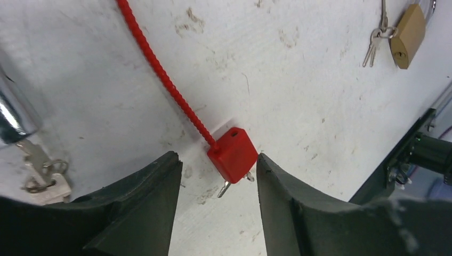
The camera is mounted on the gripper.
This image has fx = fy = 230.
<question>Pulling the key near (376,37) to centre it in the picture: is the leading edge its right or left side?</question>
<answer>left</answer>
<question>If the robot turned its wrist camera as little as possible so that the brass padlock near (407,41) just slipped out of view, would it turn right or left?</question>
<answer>left</answer>
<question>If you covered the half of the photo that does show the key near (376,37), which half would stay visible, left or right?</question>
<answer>left</answer>
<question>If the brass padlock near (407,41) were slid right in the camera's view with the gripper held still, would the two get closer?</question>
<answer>no</answer>
